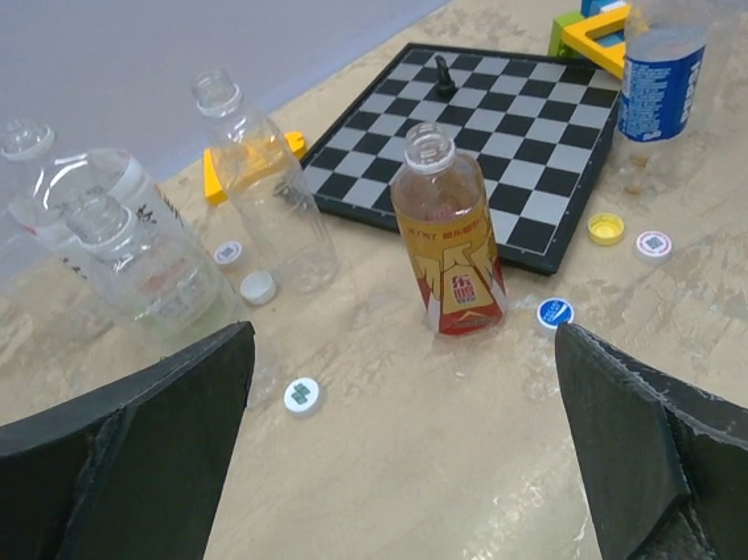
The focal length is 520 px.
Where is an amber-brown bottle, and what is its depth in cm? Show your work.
Position in the image: (439, 196)
Edges: (403, 238), (489, 217)
Size in pixels = sqrt((489 - 403)^2 + (238 - 217)^2) = 89 px
Real size: about 5.9 cm
Depth = focal length * real size / size in pixels = 520 * 5.9 / 89 = 34.5 cm
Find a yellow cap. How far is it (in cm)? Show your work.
Position in the image: (605, 226)
Edges: (588, 229), (623, 229)
Size in pixels = 623 - 588 = 35 px
Real size: about 3.0 cm
Depth = focal length * real size / size in pixels = 520 * 3.0 / 35 = 44.6 cm
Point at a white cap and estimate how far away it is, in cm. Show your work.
Position in the image: (304, 395)
Edges: (303, 378), (303, 416)
Size in pixels = 416 - 378 = 38 px
Real size: about 3.0 cm
Depth = focal length * real size / size in pixels = 520 * 3.0 / 38 = 41.1 cm
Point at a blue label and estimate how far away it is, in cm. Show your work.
Position in the image: (658, 90)
Edges: (623, 88), (693, 96)
Size in pixels = sqrt((693 - 623)^2 + (96 - 88)^2) = 70 px
Real size: about 5.7 cm
Depth = focal length * real size / size in pixels = 520 * 5.7 / 70 = 42.3 cm
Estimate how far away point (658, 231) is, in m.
0.446
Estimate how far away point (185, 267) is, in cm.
31.8
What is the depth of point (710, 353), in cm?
37.9
